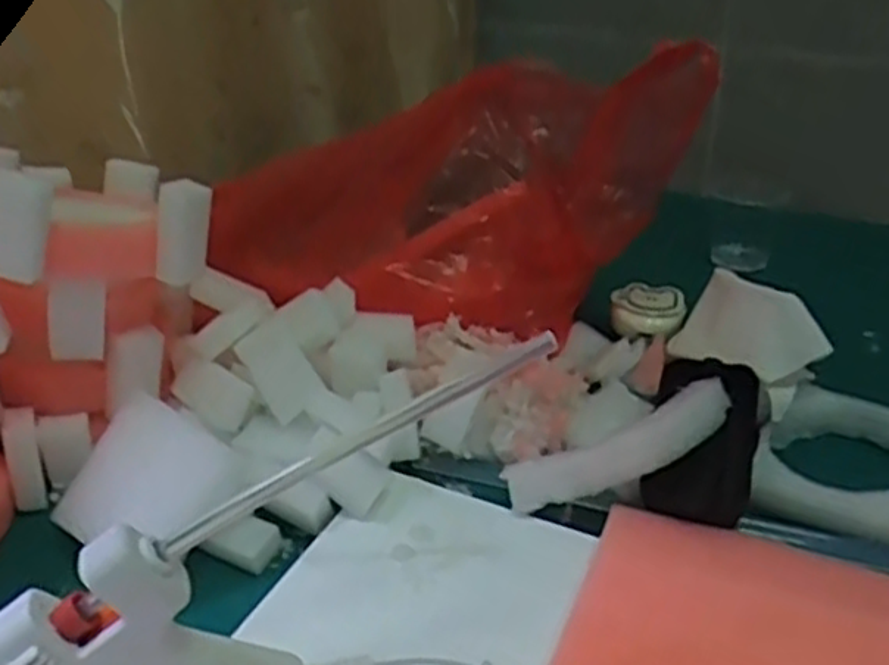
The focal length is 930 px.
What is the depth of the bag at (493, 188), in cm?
56.3
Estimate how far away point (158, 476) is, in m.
0.433
